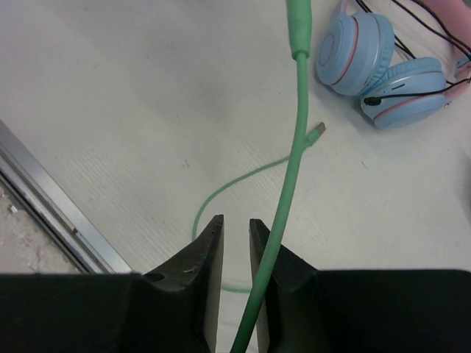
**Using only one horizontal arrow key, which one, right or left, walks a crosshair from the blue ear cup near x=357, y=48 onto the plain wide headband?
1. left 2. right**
2

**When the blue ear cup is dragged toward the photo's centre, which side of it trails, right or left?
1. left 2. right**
2

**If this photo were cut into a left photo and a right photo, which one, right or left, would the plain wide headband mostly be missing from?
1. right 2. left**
2

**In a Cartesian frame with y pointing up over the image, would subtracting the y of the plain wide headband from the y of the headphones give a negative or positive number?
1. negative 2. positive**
1

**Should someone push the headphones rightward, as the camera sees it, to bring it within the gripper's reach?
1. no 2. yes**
1

